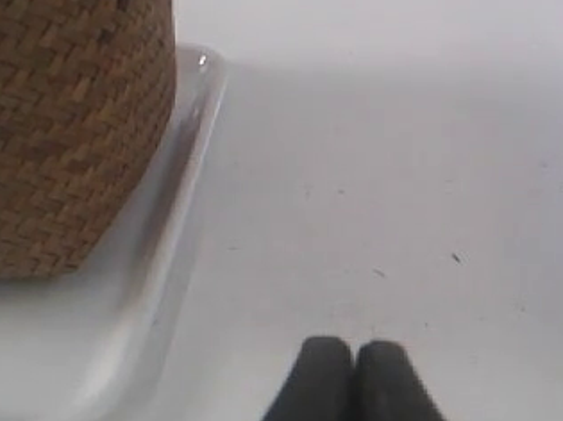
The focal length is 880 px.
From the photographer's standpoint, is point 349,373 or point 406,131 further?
point 406,131

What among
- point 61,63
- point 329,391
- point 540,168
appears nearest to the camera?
point 329,391

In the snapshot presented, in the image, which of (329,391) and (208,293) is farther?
(208,293)

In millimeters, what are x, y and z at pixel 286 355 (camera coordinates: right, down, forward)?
(2, 53, 325)

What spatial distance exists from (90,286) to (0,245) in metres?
0.040

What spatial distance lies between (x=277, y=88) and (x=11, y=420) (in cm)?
23.4

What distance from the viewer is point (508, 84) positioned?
0.477 metres

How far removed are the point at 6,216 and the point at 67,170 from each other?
0.086 feet

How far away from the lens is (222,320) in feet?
1.113

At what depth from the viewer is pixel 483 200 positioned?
15.55 inches

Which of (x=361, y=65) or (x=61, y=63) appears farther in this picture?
(x=361, y=65)

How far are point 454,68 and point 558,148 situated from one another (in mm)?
91

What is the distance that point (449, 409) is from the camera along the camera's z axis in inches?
11.98

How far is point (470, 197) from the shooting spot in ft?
1.304

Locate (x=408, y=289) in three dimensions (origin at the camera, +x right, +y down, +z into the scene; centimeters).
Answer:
(5.1, 3.2, 35.0)

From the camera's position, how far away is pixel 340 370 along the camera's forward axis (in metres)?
0.106

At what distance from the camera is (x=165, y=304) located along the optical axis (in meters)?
0.347

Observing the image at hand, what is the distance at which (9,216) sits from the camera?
32.1 centimetres

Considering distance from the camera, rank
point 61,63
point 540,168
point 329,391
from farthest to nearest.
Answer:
point 540,168, point 61,63, point 329,391

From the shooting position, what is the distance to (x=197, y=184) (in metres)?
0.407

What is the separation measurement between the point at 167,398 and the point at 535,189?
0.641 ft

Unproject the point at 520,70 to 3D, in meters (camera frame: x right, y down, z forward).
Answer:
(0.136, -0.080, 0.490)

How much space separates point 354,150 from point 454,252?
0.278ft
